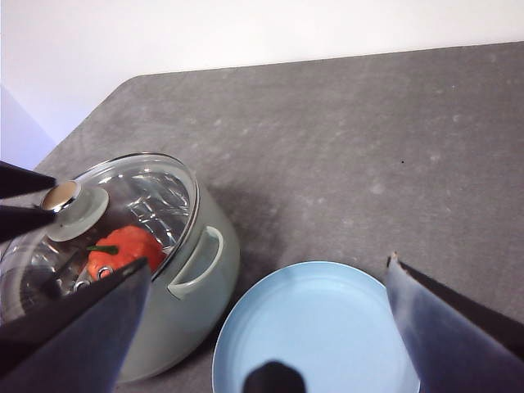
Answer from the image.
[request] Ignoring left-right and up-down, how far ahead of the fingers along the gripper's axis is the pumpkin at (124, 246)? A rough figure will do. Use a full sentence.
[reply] In the pointing direction, the distance still to close between the jaws and the pumpkin at (124, 246) is 25 cm.
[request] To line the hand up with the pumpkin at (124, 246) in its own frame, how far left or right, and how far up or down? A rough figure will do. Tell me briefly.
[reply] Go 16 cm left and 13 cm down.
